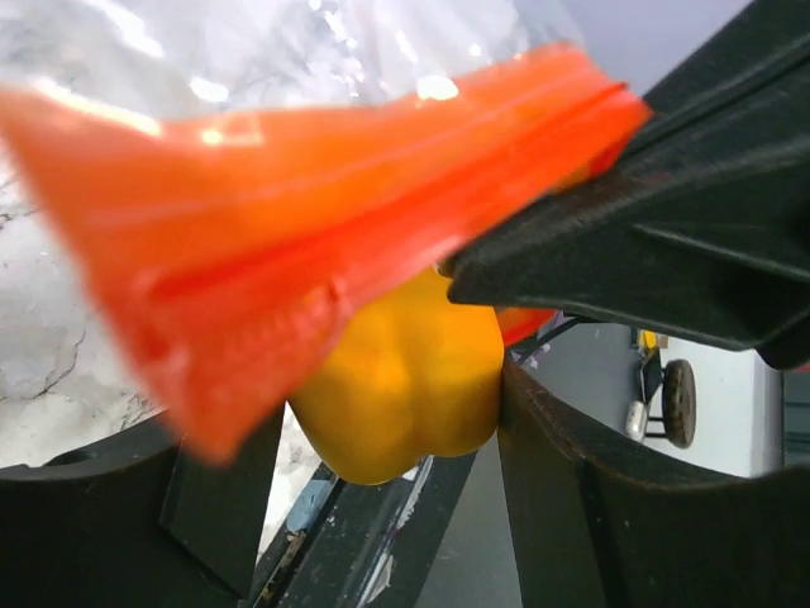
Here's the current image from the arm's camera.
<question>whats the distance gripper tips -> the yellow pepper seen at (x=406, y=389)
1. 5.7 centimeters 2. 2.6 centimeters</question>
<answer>2</answer>
